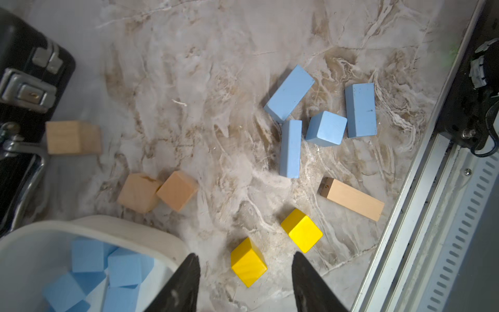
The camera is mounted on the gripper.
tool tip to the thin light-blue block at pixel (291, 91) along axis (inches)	6.2
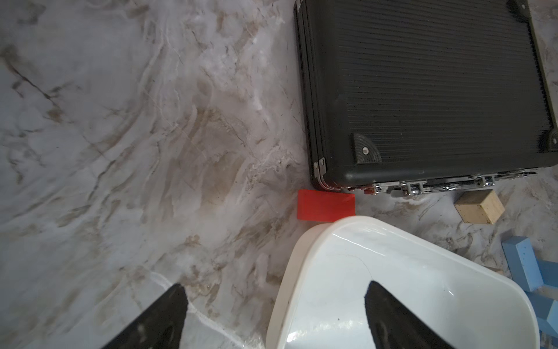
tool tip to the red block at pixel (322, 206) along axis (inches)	4.1
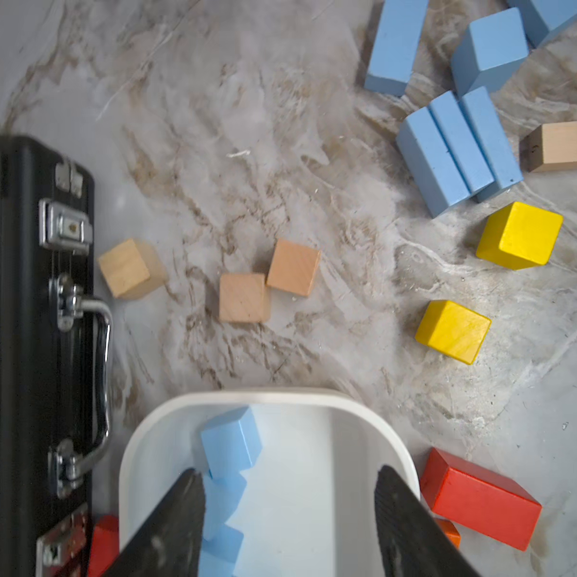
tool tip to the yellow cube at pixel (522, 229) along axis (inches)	5.1
